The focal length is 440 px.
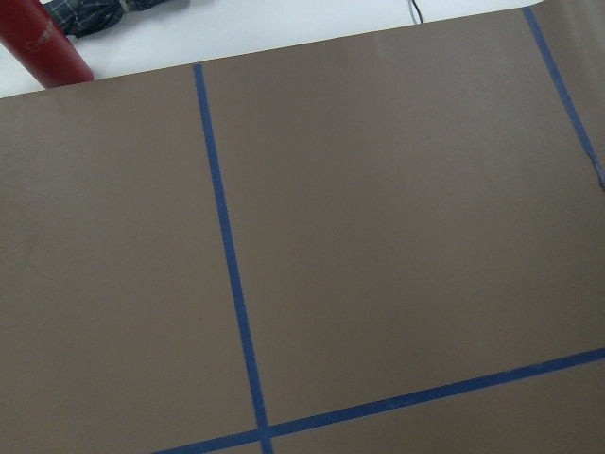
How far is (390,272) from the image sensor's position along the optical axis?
1.442ft

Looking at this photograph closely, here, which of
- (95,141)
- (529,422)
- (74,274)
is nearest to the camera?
(529,422)

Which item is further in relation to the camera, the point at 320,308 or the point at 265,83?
the point at 265,83

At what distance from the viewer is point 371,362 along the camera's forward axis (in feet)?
1.36

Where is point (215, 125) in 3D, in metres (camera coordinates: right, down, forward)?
(-0.096, -0.114, 0.482)

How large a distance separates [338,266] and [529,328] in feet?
0.63

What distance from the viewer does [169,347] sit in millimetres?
419

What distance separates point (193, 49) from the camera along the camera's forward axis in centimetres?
62.6

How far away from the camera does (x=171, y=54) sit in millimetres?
623

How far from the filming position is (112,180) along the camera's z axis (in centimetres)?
46.3

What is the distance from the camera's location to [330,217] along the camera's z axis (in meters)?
0.46

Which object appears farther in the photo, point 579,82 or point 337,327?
point 579,82

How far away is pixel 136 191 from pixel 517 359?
1.358 feet

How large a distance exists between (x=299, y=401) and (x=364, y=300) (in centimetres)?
11.3

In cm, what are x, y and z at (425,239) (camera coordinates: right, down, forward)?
(12.5, 1.0, 44.9)

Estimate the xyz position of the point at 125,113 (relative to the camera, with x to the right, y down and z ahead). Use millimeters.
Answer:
(-196, -127, 484)

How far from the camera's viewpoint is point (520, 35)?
51.6cm

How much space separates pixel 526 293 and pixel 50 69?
1.970ft

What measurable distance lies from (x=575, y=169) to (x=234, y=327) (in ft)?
1.29

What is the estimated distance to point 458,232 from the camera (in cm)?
45.1

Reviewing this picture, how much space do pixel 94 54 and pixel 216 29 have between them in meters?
0.18

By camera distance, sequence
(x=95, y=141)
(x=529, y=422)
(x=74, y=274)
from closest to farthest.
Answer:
(x=529, y=422) → (x=74, y=274) → (x=95, y=141)

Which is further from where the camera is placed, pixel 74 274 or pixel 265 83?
pixel 265 83
